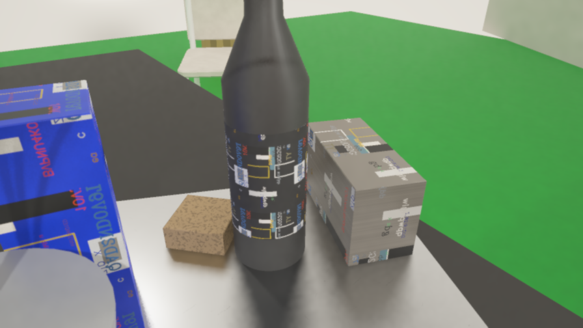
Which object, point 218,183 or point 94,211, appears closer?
point 94,211

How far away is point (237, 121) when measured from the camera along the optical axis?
33.3 centimetres

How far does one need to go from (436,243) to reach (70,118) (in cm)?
37.4

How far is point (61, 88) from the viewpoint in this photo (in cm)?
28.3

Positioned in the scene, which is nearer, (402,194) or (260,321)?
(260,321)

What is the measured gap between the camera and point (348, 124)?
0.496 meters

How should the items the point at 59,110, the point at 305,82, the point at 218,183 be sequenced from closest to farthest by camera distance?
the point at 59,110 < the point at 305,82 < the point at 218,183

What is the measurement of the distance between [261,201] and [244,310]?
99mm

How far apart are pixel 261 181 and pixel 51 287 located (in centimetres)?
17.7

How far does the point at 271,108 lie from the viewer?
32.1 centimetres

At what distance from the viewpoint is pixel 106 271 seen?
0.297m

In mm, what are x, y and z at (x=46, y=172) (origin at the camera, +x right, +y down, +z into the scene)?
(-151, 5, 248)

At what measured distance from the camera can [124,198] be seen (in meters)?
0.518

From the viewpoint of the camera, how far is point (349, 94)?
279.7 cm

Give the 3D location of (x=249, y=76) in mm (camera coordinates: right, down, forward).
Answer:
(-33, -68, 314)

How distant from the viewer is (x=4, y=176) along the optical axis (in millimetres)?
239

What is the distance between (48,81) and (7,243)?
82.9 cm
